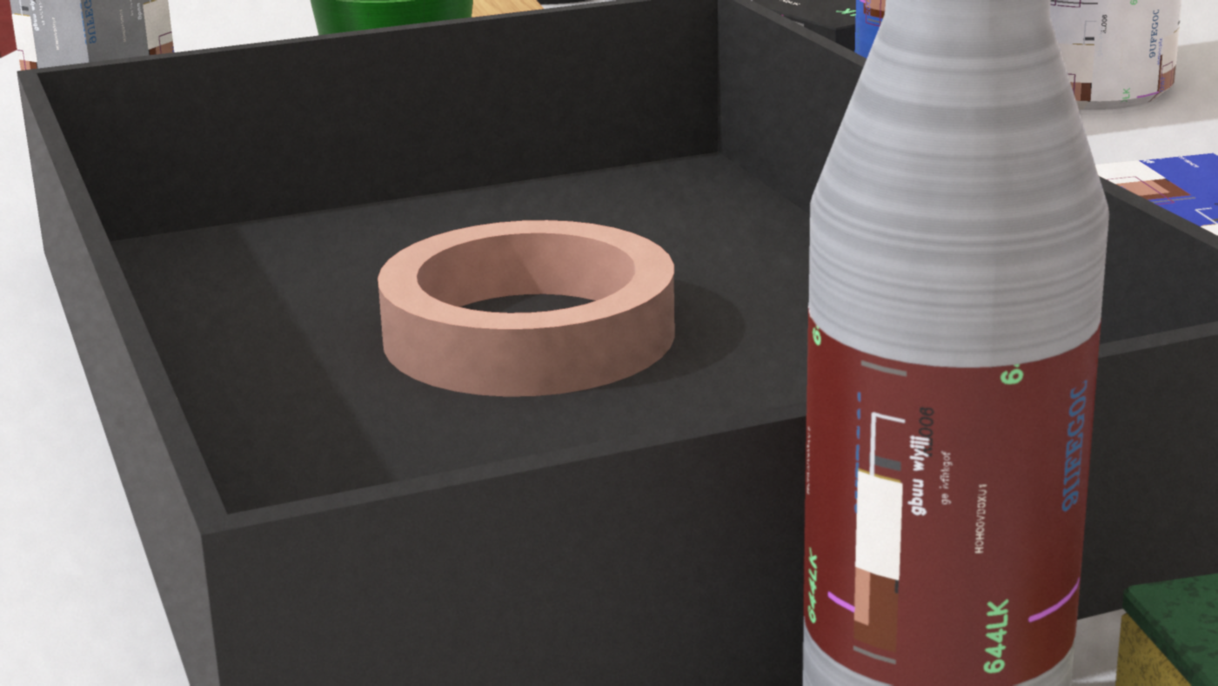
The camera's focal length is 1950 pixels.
I'd like the distance from the camera to pixel (472, 71). A rough figure will do. 813 mm
Depth estimate for pixel (212, 10), please. A rough figure will do. 1152 mm
Is it pixel (446, 439) or pixel (1197, 21) that's closer to the camera? pixel (446, 439)
Can you measure pixel (1197, 21) to pixel (472, 71)? A rough figure will do. 461 mm
Which is nearer in depth, pixel (252, 102) or pixel (178, 427)? pixel (178, 427)
Give me the depth of pixel (143, 268). A rough figure will do. 754 mm
Any idea how far pixel (143, 268) is from pixel (446, 439)? A rough figure will do. 202 mm
